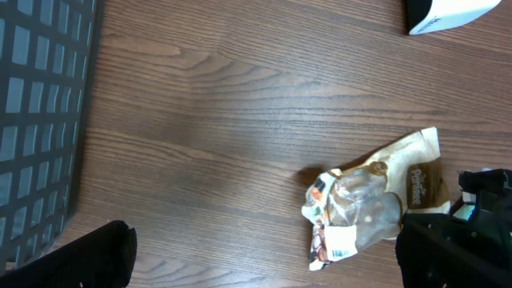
- To grasp the white label at [340, 235], what opening width is needed?
- 3.8 centimetres
